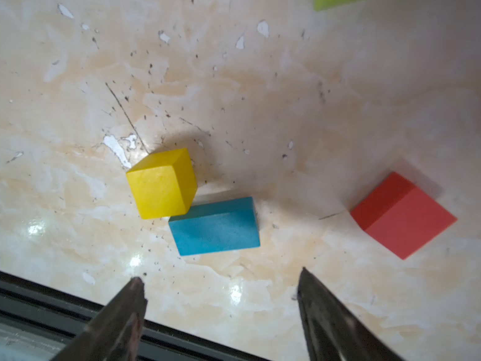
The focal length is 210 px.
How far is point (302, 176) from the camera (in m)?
0.114
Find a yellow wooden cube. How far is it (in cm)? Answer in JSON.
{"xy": [161, 182], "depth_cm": 9.8}
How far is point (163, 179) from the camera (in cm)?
9.7
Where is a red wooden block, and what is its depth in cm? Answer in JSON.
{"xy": [402, 215], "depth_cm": 9.9}
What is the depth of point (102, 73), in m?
0.109
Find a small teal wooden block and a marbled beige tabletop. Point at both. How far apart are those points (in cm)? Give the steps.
Small teal wooden block: pixel (215, 226), depth: about 11.6 cm
Marbled beige tabletop: pixel (28, 102), depth: about 11.9 cm
Offset across the image: about 12.6 cm
Depth offset = 11.9 - 11.6 = 0.3 cm
Straight-line distance = sqrt(offset across the image^2 + depth offset^2) = sqrt(12.6^2 + 0.3^2) = 12.6 cm
